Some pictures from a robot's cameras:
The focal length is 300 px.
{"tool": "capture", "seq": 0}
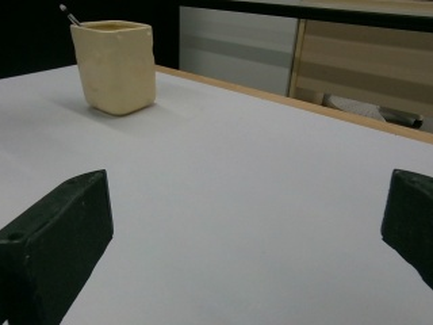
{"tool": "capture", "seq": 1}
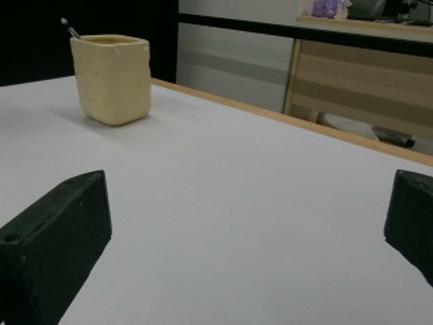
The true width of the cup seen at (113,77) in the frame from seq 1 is 95 millimetres.
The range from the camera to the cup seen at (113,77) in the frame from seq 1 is 372 millimetres.
